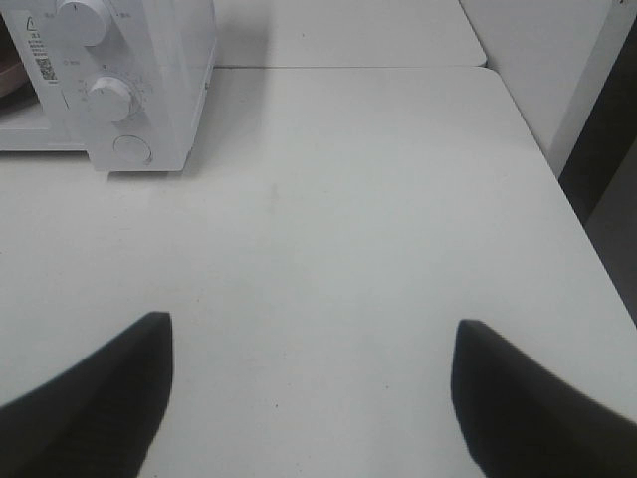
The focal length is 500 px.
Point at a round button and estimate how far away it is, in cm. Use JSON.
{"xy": [85, 20], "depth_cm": 36.9}
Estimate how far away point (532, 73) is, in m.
0.550
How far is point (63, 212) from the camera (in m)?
0.467
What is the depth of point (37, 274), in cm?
41.7
